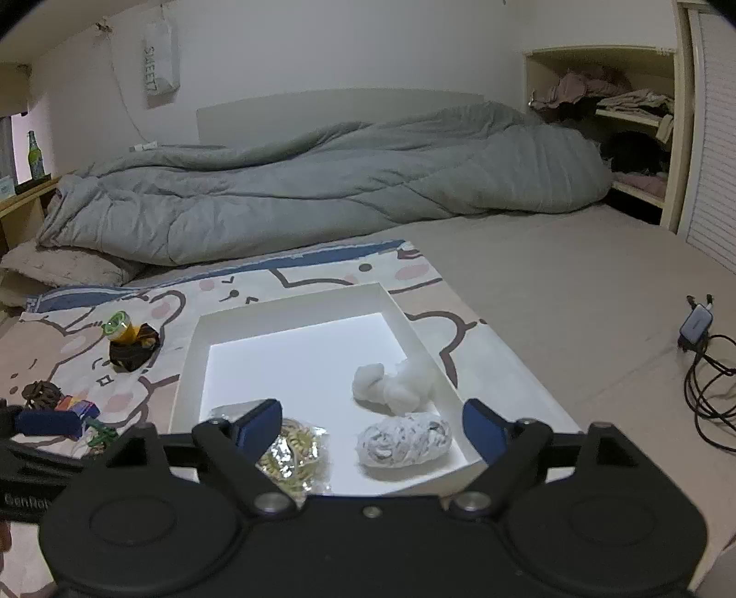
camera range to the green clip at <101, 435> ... 29 centimetres
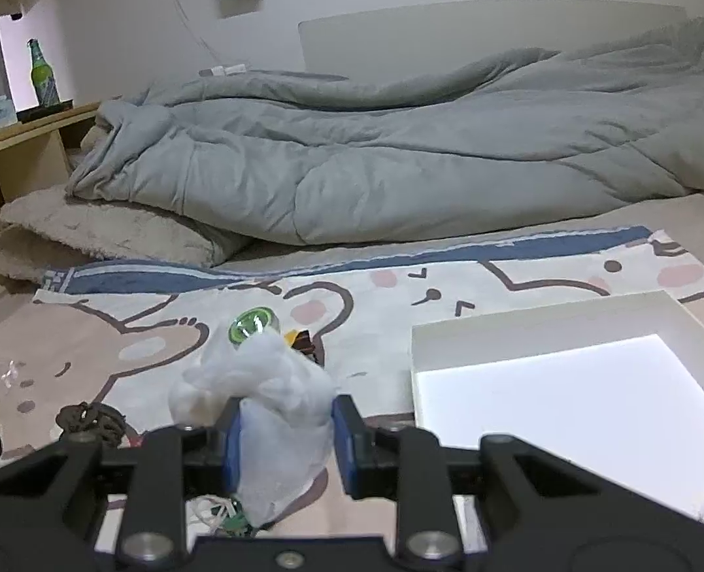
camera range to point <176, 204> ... 77 centimetres
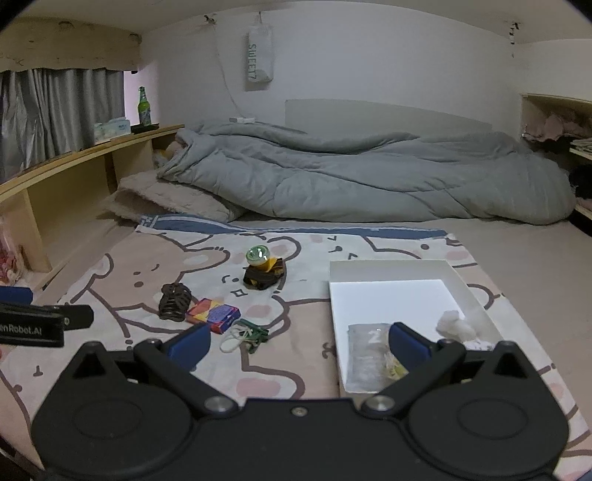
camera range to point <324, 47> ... 108 centimetres
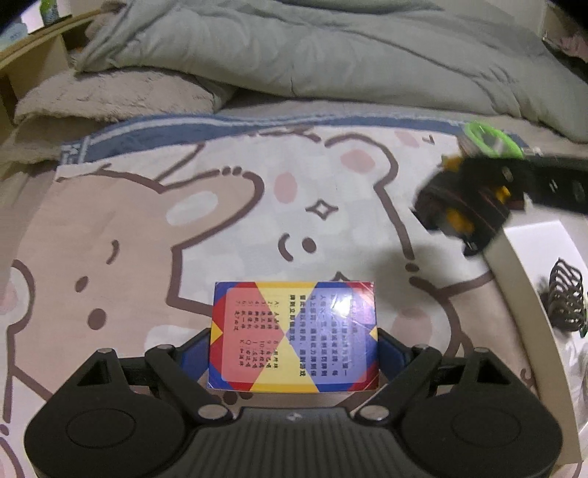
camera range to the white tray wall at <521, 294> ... 21 centimetres
